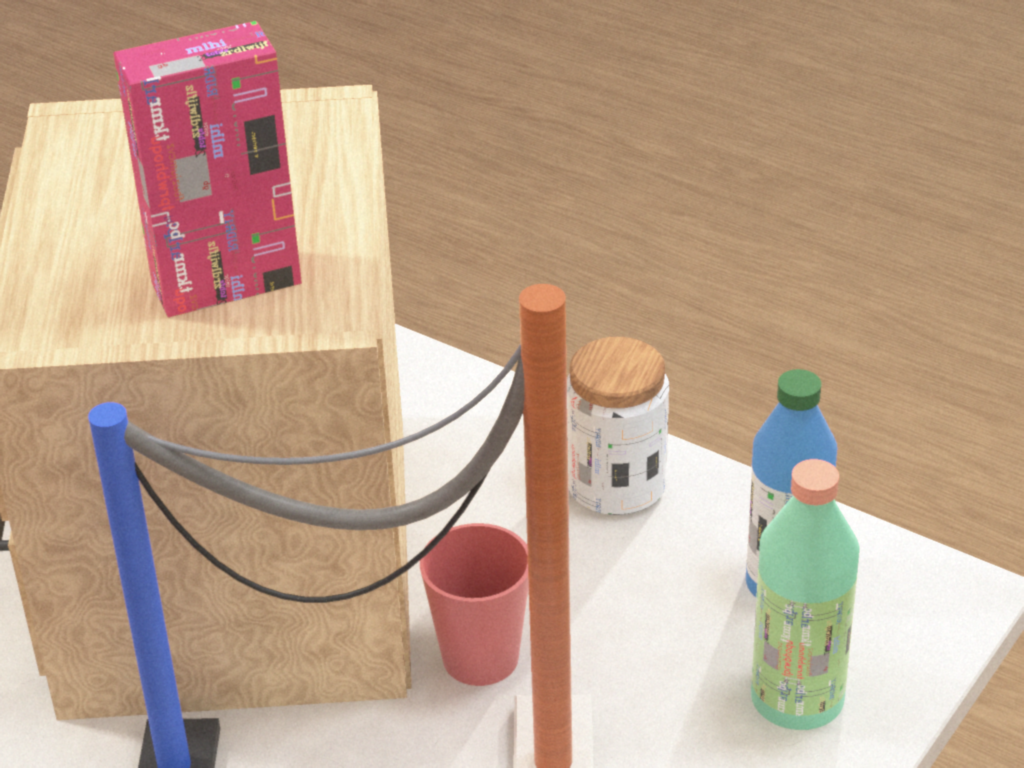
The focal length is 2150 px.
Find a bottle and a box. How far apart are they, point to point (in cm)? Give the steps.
Bottle: at (805, 604), depth ≈ 141.9 cm
Box: at (210, 166), depth ≈ 130.4 cm
Difference in the image plane ≈ 46.7 cm
Depth difference = 141.9 − 130.4 = 11.5 cm
Total distance = √(difference in the image plane² + depth difference²) = √(46.7² + 11.5²) = 48.1 cm
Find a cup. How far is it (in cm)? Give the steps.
Position in the image: (477, 624)
Opposite edges: (472, 523), (477, 685)
Apparent span = √((477 − 472)² + (685 − 523)²) = 162 px
Actual span ≈ 11.5 cm
Depth = focal length × actual span ÷ apparent span = 2150 × 11.5 ÷ 162 = 152.6 cm
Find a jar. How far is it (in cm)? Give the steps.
Position in the image: (617, 425)
Opposite edges: (617, 337), (617, 514)
Apparent span = 514 − 337 = 177 px
Actual span ≈ 13.7 cm
Depth = focal length × actual span ÷ apparent span = 2150 × 13.7 ÷ 177 = 166.4 cm
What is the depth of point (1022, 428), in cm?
266.3
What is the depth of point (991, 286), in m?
2.890
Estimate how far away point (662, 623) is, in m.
1.579
